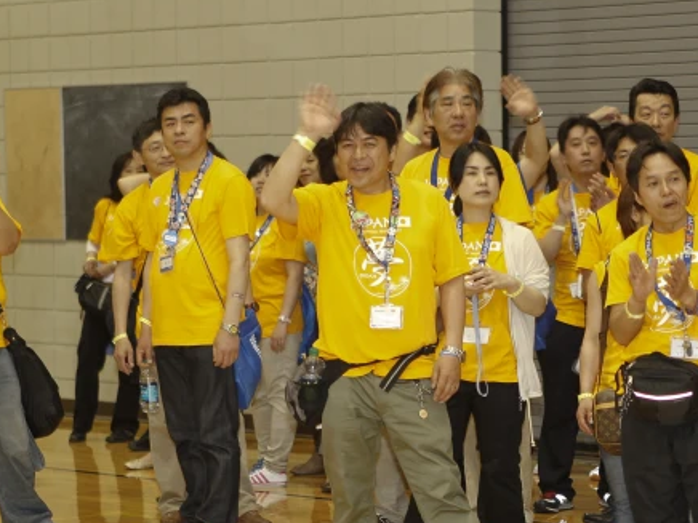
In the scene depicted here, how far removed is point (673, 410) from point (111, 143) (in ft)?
25.0

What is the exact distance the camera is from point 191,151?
752 centimetres

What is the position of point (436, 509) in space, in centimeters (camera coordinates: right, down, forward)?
(28, 81, 598)

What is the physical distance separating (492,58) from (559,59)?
1.31ft

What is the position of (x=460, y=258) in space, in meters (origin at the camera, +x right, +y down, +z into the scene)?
(0.37, -0.01, 6.16)

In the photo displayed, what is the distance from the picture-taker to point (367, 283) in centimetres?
606

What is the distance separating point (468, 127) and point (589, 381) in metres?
1.47

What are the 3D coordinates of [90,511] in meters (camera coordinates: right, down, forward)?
(-1.28, 1.24, 9.13)

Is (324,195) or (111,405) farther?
(111,405)

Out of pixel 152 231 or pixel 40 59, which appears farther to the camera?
pixel 40 59

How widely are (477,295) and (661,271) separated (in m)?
0.83

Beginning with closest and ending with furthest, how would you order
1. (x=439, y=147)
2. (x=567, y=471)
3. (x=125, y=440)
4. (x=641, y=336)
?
(x=641, y=336) < (x=439, y=147) < (x=567, y=471) < (x=125, y=440)

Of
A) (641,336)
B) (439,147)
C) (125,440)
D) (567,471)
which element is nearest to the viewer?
(641,336)

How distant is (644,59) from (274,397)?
2999 millimetres

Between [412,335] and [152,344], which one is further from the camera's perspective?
[152,344]

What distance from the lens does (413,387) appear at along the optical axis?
6.01 meters

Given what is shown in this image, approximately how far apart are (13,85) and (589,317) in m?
7.98

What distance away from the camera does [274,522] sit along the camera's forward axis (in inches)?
342

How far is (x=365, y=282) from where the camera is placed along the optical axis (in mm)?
6061

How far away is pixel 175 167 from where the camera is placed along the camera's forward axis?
7851 millimetres

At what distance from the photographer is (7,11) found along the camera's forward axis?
13.4 meters

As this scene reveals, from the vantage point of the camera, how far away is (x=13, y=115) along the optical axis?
44.0 feet

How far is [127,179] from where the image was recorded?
30.8ft
